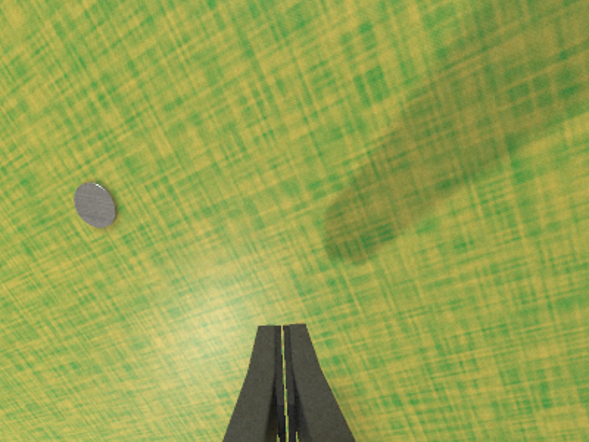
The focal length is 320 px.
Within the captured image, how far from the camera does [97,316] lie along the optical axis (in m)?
0.167

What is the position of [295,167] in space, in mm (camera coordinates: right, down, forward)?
(0, -21, 129)

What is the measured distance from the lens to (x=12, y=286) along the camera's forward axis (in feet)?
0.558

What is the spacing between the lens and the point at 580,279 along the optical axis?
12.6 centimetres

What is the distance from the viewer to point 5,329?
18.1 cm

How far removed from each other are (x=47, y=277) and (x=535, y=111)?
8.95 inches

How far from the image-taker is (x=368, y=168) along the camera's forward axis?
0.411 feet

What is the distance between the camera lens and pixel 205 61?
4.82 inches

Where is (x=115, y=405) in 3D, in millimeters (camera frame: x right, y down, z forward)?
(-111, 115, 187)

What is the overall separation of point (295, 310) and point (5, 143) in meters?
0.154

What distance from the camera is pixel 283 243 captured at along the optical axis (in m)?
0.139

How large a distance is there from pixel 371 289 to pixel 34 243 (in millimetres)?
170

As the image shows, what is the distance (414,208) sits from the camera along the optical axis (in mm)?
127
